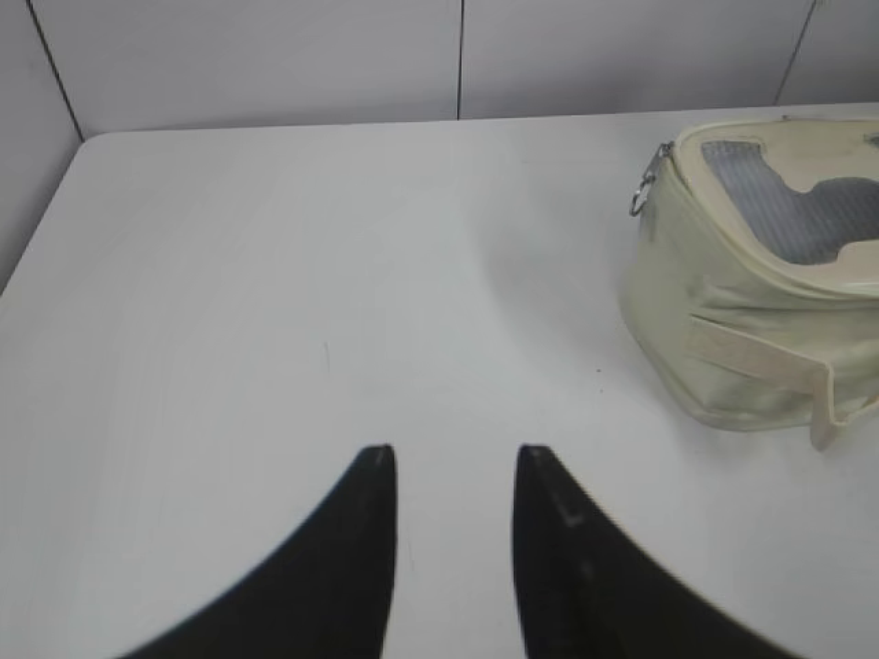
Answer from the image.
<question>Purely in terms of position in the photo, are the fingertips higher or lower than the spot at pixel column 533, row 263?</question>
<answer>Lower.</answer>
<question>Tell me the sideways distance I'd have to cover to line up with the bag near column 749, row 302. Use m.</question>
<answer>0.167 m right.</answer>
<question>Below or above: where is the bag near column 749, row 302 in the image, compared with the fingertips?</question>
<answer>Above.</answer>
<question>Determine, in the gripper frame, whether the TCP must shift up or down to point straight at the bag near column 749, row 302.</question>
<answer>Down.</answer>
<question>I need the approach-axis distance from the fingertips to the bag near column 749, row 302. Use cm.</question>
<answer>25.3 cm.</answer>
